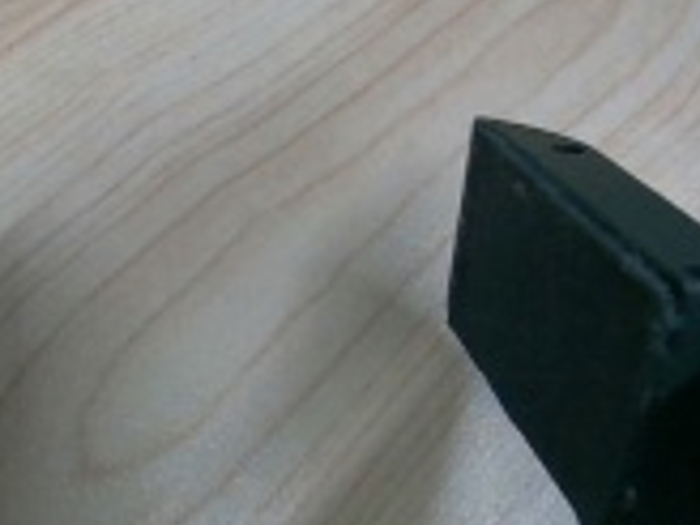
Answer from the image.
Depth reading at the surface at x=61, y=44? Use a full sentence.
Relative to the camera, the surface at x=61, y=44 sits at a depth of 4.7 in.
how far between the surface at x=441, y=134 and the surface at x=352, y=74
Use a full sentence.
The distance of the surface at x=441, y=134 from the surface at x=352, y=74 is about 0.6 in.
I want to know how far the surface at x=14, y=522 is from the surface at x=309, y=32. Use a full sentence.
A straight line from the surface at x=14, y=522 to the surface at x=309, y=32 would be 3.0 in long.
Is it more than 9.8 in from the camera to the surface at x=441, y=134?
no
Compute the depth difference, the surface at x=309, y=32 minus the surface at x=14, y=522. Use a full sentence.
Depth-wise, the surface at x=309, y=32 exceeds the surface at x=14, y=522 by 1.4 in.
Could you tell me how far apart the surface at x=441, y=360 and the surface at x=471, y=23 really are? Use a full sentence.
As the crow flies, the surface at x=441, y=360 to the surface at x=471, y=23 is 2.0 in.
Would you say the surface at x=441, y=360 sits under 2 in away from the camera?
no
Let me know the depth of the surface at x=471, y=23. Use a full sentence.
Seen from the camera, the surface at x=471, y=23 lies at a depth of 5.4 in.
